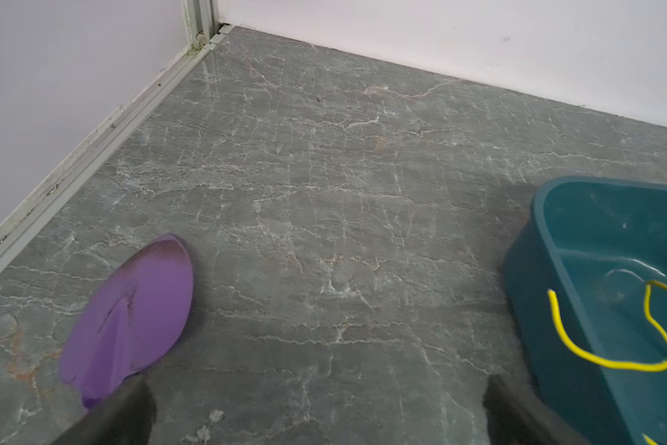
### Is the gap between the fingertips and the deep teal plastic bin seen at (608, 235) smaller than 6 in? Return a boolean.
false

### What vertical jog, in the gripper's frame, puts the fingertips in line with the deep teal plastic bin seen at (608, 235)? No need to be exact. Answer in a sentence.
The up/down move of the end effector in its own frame that lines it up with the deep teal plastic bin seen at (608, 235) is 5 cm down.

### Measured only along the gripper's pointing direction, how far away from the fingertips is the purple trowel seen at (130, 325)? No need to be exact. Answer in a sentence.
Along where the gripper points, the separation between its tips and the purple trowel seen at (130, 325) is 7 cm.

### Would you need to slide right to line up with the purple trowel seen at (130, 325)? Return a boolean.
false

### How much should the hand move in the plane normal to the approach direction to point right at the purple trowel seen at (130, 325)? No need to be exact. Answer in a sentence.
Aligning the claw with the purple trowel seen at (130, 325) in gripper coordinates takes 9 cm left and 5 cm down.

